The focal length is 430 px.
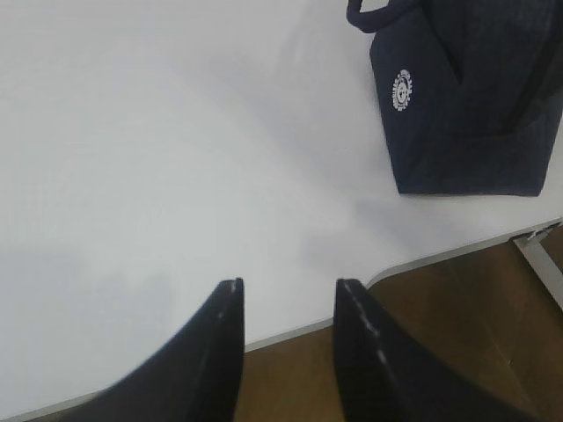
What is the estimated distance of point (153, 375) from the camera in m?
0.073

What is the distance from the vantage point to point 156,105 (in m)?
0.460

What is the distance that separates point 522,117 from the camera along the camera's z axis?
0.294 m

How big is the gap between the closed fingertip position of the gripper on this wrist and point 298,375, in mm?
914

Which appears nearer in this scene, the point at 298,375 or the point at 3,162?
the point at 3,162

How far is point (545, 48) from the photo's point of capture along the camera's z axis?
25.8 centimetres

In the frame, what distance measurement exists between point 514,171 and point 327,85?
0.207 m

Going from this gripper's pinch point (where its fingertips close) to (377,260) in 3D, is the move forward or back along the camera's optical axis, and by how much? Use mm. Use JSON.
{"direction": "forward", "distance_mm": 223}

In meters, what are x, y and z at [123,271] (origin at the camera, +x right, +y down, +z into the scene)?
(-0.126, 0.059, 0.347)

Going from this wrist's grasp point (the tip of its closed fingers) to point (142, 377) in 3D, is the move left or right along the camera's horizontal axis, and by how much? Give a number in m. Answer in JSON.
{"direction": "left", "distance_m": 0.026}

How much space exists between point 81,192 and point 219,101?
0.164 metres

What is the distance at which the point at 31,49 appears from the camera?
525mm

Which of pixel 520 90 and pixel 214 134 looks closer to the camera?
pixel 520 90

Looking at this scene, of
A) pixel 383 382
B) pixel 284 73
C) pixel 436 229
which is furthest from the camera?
pixel 284 73

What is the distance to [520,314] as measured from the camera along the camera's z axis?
102.8 centimetres

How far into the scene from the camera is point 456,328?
3.335 feet

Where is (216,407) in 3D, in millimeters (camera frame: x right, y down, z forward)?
(-12, 39, 81)

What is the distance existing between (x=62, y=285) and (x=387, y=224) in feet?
0.867

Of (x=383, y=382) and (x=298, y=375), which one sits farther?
(x=298, y=375)

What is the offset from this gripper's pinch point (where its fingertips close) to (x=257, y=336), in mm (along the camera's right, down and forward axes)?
(-20, 65, 193)

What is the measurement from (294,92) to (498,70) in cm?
23.1

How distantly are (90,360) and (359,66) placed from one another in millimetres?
384

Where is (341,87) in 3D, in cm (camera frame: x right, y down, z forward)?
(6.4, -11.7, 46.4)

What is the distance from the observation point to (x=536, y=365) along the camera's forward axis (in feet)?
3.149

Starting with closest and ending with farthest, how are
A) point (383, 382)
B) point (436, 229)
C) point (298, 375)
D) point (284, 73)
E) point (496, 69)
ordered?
point (383, 382), point (496, 69), point (436, 229), point (284, 73), point (298, 375)

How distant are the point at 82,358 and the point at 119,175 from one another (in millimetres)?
165

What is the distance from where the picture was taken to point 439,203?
37.2 centimetres
